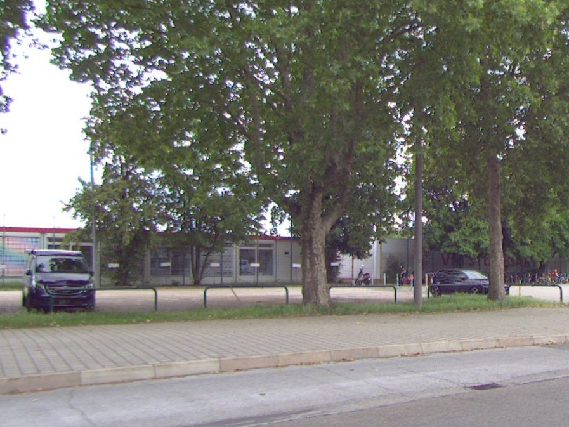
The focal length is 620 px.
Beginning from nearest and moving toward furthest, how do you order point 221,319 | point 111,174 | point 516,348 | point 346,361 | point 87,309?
point 346,361 → point 516,348 → point 221,319 → point 87,309 → point 111,174

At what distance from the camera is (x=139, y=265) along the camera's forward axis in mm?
40520

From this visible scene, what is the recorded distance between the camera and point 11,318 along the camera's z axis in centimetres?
1611

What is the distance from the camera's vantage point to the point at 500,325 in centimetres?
1346

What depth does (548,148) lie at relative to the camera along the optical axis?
23.0m

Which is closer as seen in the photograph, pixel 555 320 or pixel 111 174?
pixel 555 320

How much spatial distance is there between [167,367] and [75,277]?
1222cm

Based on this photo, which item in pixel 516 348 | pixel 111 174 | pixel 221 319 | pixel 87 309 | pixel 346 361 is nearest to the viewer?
pixel 346 361

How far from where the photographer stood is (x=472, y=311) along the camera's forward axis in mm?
18124

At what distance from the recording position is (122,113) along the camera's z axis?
20.6 metres

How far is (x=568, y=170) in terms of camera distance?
71.3ft

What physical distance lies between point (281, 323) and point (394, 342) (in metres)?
3.21

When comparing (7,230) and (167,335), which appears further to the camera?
(7,230)

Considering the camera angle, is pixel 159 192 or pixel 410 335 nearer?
pixel 410 335

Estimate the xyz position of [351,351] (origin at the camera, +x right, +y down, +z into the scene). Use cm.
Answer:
(117, 233, 1085)

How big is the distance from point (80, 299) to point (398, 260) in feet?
106

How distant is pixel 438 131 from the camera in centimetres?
1764

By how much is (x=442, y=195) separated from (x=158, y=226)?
67.2 ft

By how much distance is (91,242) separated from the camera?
41252 mm

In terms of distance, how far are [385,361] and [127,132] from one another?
1603cm

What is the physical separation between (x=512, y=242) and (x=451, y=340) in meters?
37.2

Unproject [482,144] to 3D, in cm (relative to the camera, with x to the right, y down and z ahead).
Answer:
(774, -262, 2383)

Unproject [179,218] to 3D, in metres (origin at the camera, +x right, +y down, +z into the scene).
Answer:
(-6.28, 0.36, 39.66)
